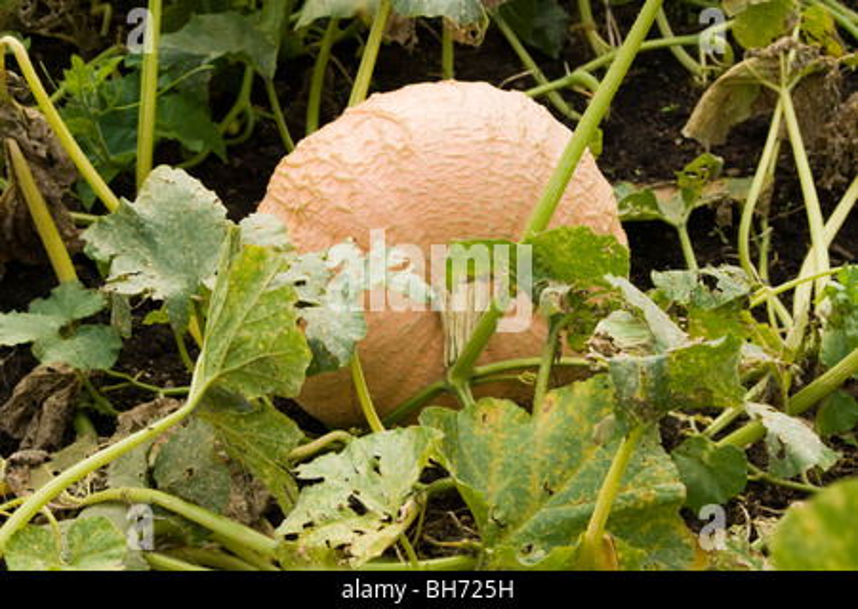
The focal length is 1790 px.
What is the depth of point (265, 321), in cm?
149.3
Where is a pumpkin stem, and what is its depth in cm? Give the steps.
Location: (460, 314)
Endpoints: (447, 365), (471, 281)
Apparent size = sqrt((471 - 447)^2 + (365 - 281)^2) = 87 px
Actual size: about 8.4 cm
Depth = focal length * actual size / apparent size = 1790 * 8.4 / 87 = 172.8 cm
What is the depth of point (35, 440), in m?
1.773
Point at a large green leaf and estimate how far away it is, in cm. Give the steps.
Location: (559, 480)
Endpoints: (422, 422), (689, 535)
Apparent size = sqrt((689 - 422)^2 + (535 - 422)^2) = 290 px
Actual size: about 25.0 cm
Depth = focal length * actual size / apparent size = 1790 * 25.0 / 290 = 154.3 cm
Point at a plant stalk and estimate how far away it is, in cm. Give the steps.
Location: (807, 195)
Endpoints: (784, 69), (820, 294)
Apparent size = sqrt((820 - 784)^2 + (294 - 69)^2) = 228 px
Actual size: about 24.7 cm
Depth = focal length * actual size / apparent size = 1790 * 24.7 / 228 = 193.9 cm
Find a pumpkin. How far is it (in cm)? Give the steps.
Location: (426, 207)
Endpoints: (311, 413), (502, 92)
Apparent size = sqrt((502 - 311)^2 + (413 - 92)^2) = 374 px
Actual size: about 36.8 cm
Depth = focal length * actual size / apparent size = 1790 * 36.8 / 374 = 176.1 cm
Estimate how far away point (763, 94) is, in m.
2.124
